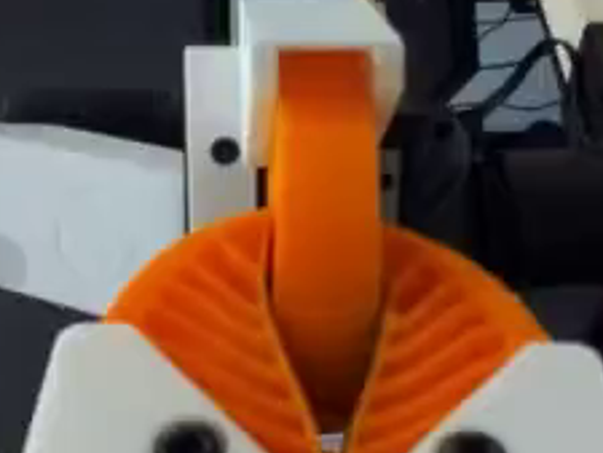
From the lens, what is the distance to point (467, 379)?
12.4 cm

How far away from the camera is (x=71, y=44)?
1.735m

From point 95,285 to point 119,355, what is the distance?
0.518ft

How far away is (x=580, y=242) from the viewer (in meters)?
0.385

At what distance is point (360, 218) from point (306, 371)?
0.075 feet

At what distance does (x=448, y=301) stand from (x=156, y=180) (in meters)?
0.133

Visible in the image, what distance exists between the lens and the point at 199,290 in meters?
0.142

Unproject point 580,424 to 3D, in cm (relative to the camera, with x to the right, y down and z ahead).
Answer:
(3.3, 2.3, 11.6)

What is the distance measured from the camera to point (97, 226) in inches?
10.65

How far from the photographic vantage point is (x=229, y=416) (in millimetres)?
119

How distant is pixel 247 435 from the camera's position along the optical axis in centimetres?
11.6

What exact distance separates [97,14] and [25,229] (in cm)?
154.9

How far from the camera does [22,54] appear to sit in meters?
1.729

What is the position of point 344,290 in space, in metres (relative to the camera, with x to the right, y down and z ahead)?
(0.006, 0.009, 0.137)

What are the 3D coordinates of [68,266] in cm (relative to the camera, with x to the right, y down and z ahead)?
(-6.7, 1.1, 28.2)

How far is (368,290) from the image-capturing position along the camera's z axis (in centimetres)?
13.8

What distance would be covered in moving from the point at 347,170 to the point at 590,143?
0.975 feet
